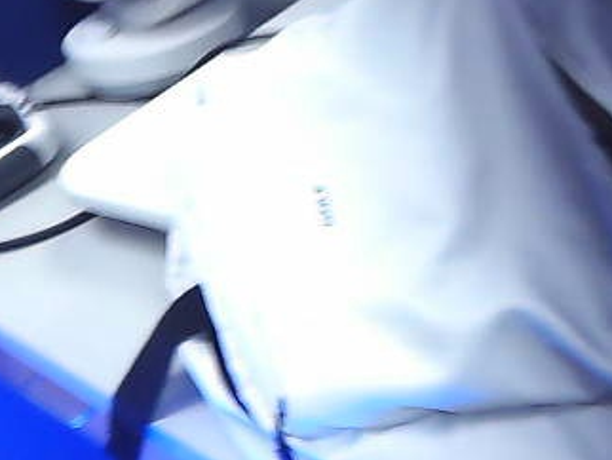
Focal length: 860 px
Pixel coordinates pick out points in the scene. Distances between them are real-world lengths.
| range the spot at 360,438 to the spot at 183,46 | 58.3 centimeters |
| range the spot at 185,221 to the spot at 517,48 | 22.5 centimeters |
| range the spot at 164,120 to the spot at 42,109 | 25.1 centimeters |
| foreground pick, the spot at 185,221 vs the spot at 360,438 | the spot at 360,438 |
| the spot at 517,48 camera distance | 45.0 centimeters |
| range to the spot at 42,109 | 96.0 centimeters |
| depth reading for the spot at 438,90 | 46.9 centimeters |
